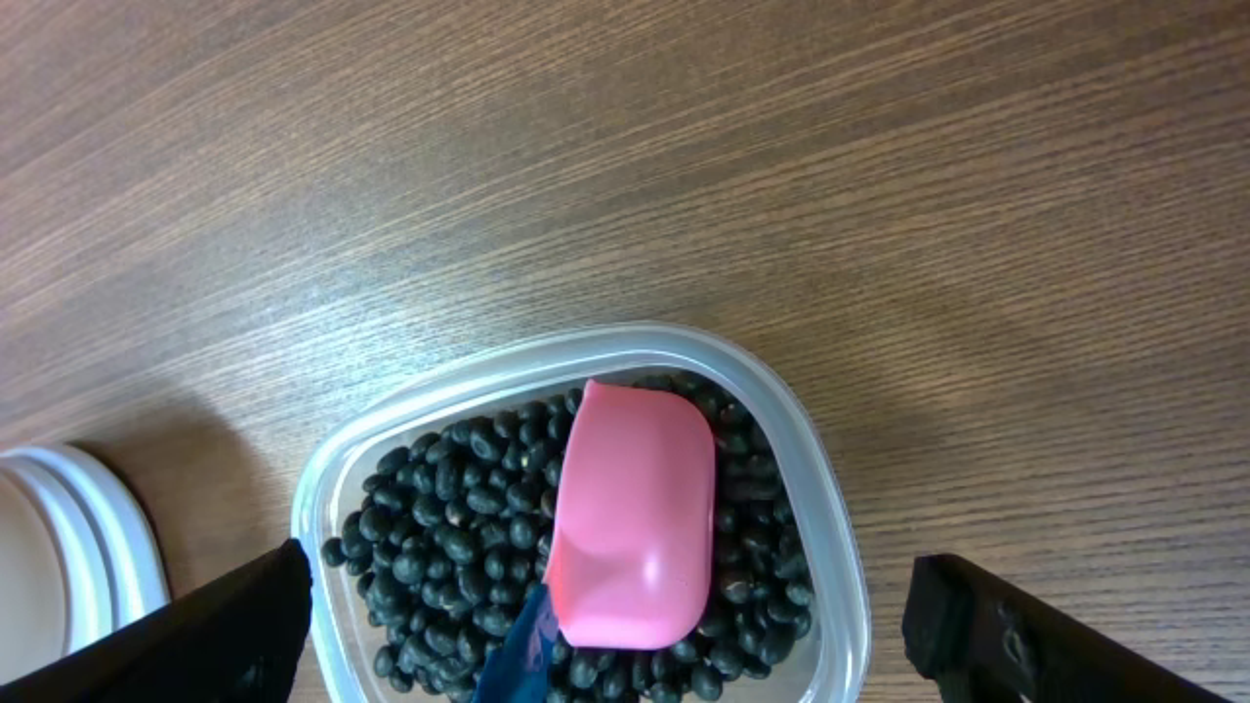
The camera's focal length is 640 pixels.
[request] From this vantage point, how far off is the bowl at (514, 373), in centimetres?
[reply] 17.5
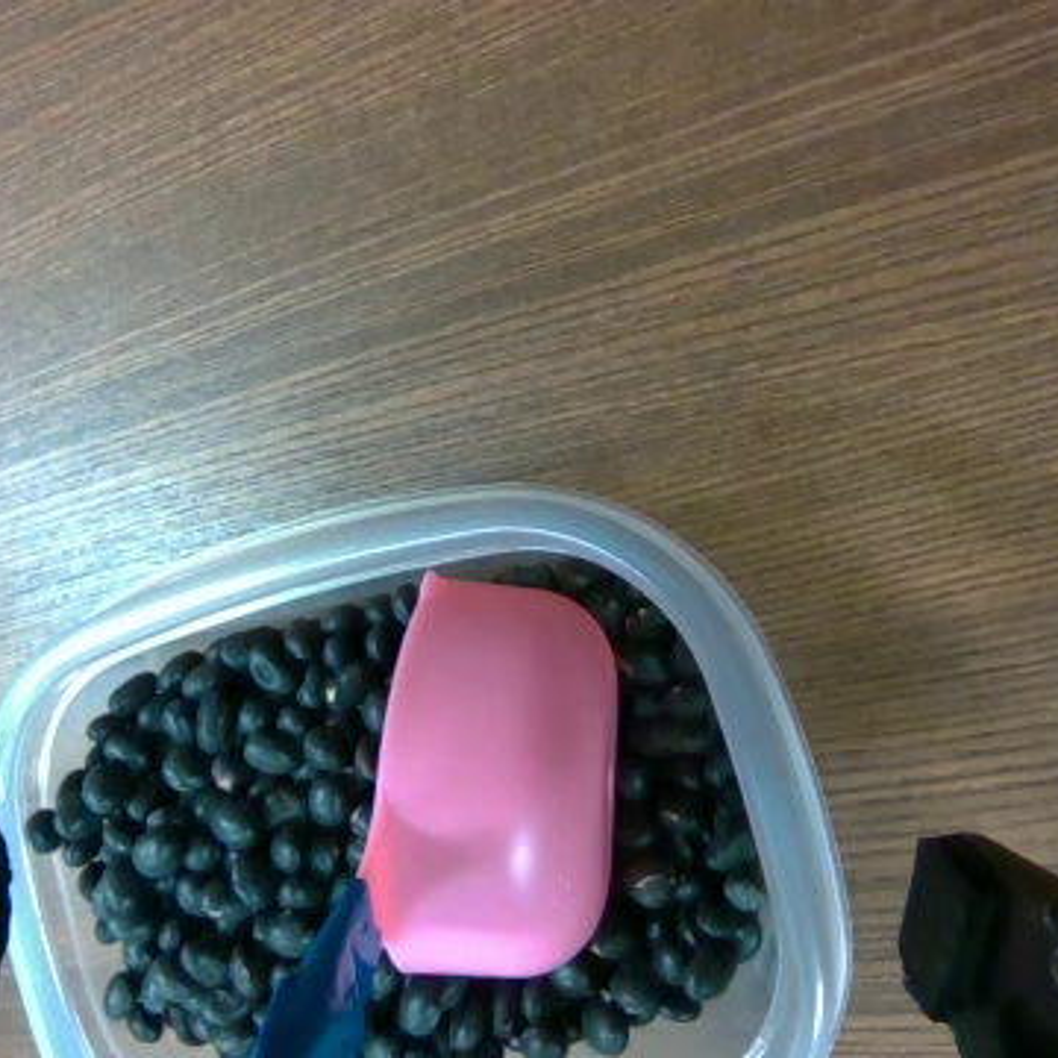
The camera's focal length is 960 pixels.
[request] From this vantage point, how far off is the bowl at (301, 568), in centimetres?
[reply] 17.0
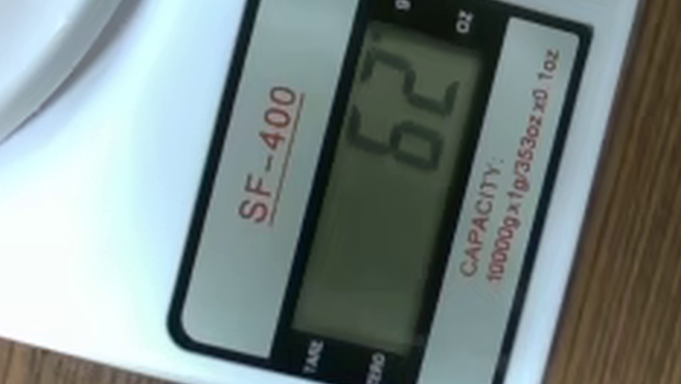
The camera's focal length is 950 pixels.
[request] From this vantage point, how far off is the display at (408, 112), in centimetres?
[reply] 15.4
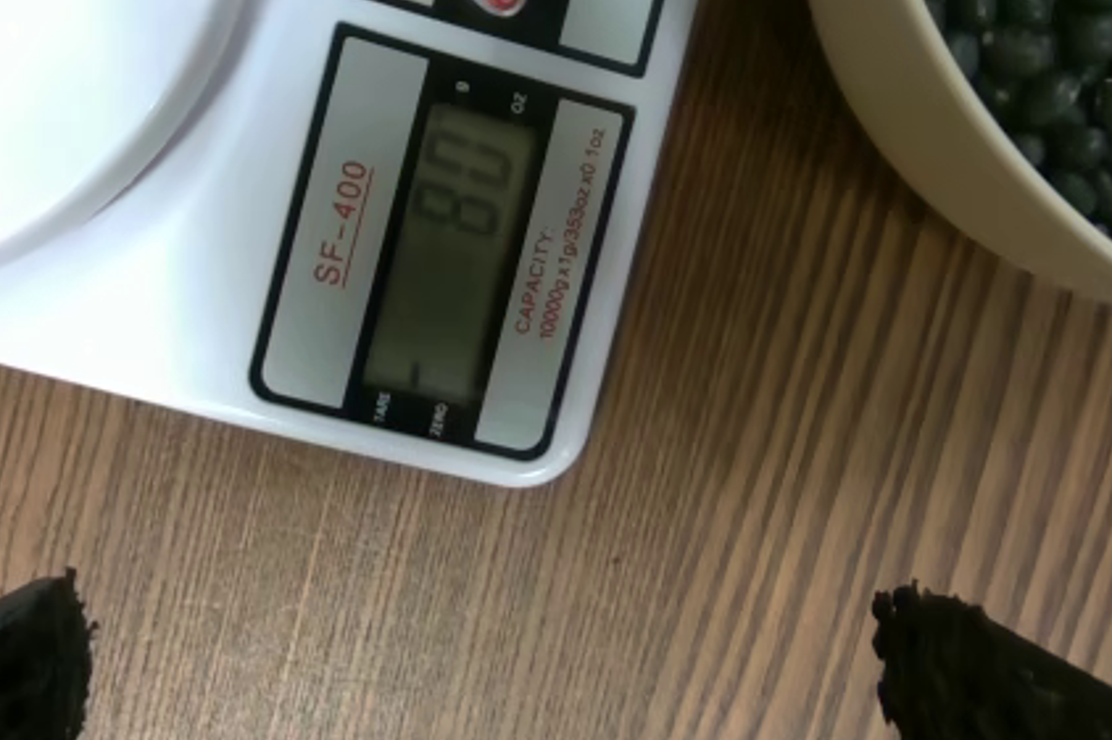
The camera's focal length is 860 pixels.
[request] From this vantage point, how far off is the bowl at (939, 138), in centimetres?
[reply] 12.3
